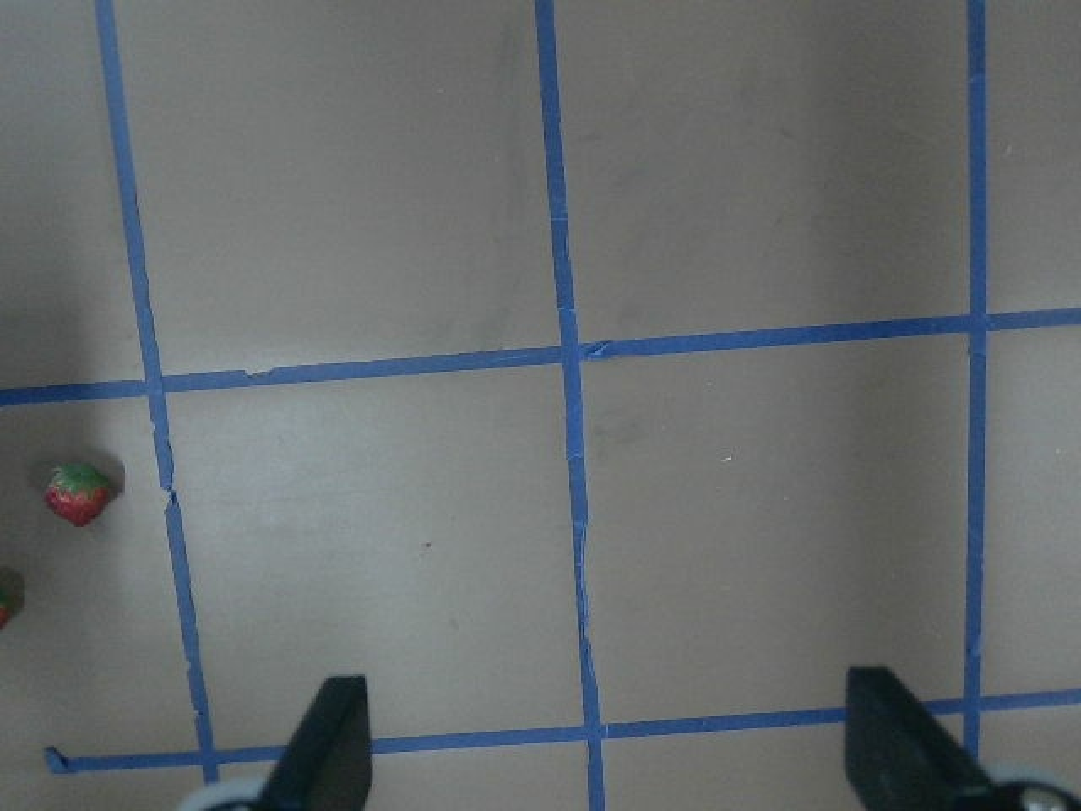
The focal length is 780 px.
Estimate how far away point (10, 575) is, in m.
0.473
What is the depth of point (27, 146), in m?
0.442
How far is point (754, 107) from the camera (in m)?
0.438
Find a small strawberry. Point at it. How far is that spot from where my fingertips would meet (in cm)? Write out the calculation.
Where the fingertips would meet: pixel (602, 690), depth ≈ 16.0 cm
Small strawberry: pixel (76, 494), depth ≈ 44.0 cm
Forward = object depth − fingertip depth = 44.0 − 16.0 = 28.0 cm
Right of the fingertips ≈ -27.4 cm
Down from the fingertips ≈ -0.9 cm
Total distance = √(forward² + right² + down²) = √(28.0² + (-27.4)² + (-0.9)²) = 39.2 cm
